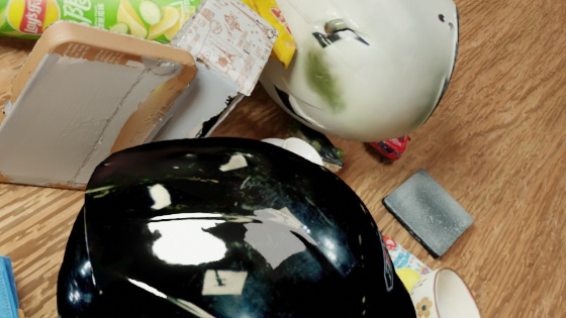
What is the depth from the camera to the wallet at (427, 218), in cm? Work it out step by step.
Edges: (400, 184), (456, 241)
True size across the view ≈ 9.8 cm
Size in the image = √((456 - 400)² + (241 - 184)²) = 80 px
Focal length ≈ 930 px
Depth = focal length · true size / size in the image = 930 · 9.8 / 80 = 113.9 cm
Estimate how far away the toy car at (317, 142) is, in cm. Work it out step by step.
Edges: (292, 122), (343, 166)
True size across the view ≈ 7.8 cm
Size in the image = √((343 - 292)² + (166 - 122)²) = 67 px
Depth = focal length · true size / size in the image = 930 · 7.8 / 67 = 108.3 cm
